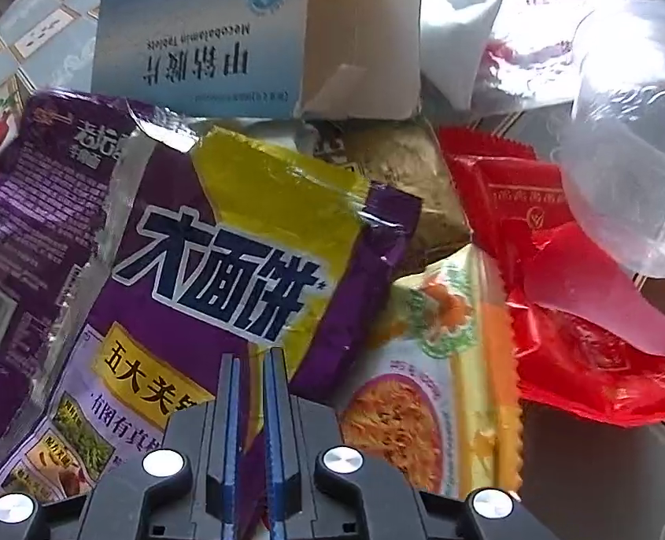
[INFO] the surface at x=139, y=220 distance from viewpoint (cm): 14.7
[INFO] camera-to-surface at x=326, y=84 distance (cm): 14.2
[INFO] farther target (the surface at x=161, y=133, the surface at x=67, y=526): surface at x=161, y=133
